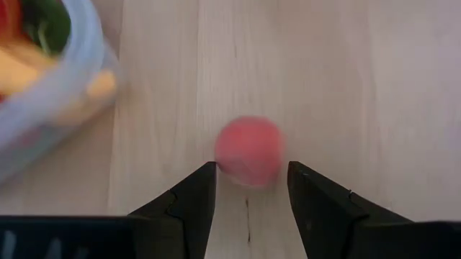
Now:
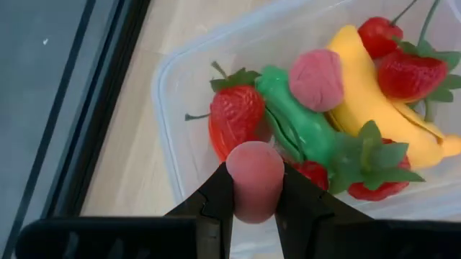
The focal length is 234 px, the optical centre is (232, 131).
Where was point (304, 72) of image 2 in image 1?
out of view
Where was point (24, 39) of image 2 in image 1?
out of view
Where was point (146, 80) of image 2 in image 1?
out of view
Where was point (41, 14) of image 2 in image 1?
out of view
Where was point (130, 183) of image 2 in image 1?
out of view
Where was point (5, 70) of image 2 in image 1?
out of view
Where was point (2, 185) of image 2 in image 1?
out of view
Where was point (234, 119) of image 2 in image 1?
out of view
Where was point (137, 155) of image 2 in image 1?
out of view
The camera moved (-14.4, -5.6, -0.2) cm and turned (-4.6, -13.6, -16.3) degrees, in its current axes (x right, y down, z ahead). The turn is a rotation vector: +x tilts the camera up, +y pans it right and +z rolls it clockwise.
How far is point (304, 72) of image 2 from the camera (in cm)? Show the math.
Same point in image 1: out of view, so can't triangulate
Depth ≈ 12.3 cm
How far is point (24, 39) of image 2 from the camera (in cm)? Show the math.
Same point in image 1: out of view, so can't triangulate
Depth ≈ 136.3 cm
